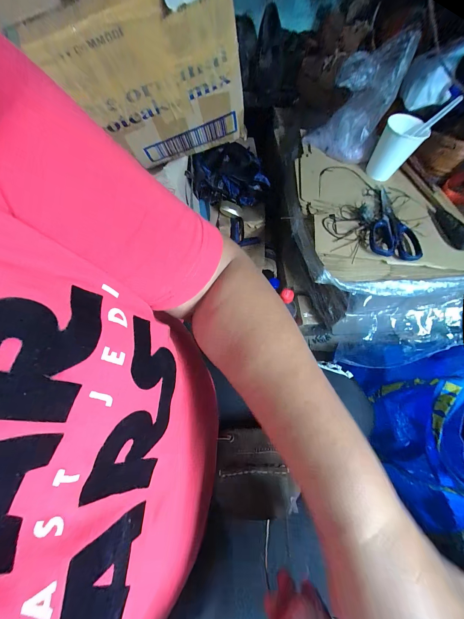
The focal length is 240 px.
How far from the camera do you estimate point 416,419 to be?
45.5 centimetres

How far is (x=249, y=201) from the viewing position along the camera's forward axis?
0.554 m

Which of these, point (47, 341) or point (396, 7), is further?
point (396, 7)

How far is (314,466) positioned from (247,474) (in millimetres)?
142

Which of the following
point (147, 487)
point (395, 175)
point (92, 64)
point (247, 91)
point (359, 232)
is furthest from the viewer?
point (247, 91)

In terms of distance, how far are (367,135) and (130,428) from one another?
1.912 ft

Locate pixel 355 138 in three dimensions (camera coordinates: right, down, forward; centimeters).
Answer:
(24.1, -33.4, 46.5)

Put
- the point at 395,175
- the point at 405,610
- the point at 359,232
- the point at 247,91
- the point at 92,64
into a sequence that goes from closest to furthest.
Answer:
the point at 405,610
the point at 92,64
the point at 359,232
the point at 395,175
the point at 247,91

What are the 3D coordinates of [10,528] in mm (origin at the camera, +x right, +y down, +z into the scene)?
(-100, 98, 107)

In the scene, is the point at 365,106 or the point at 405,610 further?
the point at 365,106

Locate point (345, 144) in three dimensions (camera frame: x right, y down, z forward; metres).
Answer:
(0.225, -0.326, 0.468)

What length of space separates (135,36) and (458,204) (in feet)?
1.900

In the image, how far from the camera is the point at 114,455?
14.1 cm

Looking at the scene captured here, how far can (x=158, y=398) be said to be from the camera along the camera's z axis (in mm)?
165

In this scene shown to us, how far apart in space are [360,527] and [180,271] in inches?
7.23

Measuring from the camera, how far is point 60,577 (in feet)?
0.363

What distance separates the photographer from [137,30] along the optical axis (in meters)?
0.255

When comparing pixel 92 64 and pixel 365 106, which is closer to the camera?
pixel 92 64

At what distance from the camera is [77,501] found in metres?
0.126

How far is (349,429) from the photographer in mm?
146

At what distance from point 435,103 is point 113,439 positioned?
0.715 metres

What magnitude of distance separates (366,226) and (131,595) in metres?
0.512

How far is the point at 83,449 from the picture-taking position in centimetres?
12.6
